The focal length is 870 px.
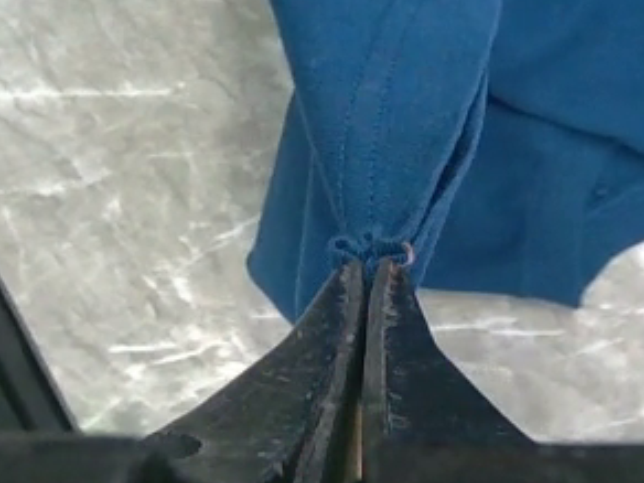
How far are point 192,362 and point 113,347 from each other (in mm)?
31

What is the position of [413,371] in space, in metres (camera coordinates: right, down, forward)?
(0.010, 0.014, 0.098)

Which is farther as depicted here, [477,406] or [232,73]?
[232,73]

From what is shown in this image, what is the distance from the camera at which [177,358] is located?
35.2 centimetres

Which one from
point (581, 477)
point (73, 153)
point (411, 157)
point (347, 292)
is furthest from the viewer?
point (73, 153)

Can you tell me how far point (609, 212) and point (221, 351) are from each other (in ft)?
0.562

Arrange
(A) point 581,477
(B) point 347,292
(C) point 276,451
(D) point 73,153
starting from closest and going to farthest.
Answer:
(A) point 581,477 < (C) point 276,451 < (B) point 347,292 < (D) point 73,153

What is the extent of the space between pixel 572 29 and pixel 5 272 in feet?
0.793

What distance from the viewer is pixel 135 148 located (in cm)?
33.8

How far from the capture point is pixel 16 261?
0.339m

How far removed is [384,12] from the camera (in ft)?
0.632

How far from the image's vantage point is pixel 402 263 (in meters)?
0.149

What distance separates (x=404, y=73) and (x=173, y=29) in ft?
0.569

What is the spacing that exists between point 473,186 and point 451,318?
5.7cm

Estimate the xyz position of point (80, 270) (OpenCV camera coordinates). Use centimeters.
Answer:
(-9.2, 1.0, 34.2)

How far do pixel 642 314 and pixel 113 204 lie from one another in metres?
0.229

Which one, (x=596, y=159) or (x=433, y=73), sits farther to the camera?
(x=596, y=159)

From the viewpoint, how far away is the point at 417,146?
17.3cm

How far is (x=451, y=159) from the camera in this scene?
0.585ft

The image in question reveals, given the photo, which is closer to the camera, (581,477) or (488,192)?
(581,477)

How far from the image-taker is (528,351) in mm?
370

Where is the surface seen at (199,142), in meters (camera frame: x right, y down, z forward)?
(-0.047, -0.039, 0.340)

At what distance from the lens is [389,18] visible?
192 mm
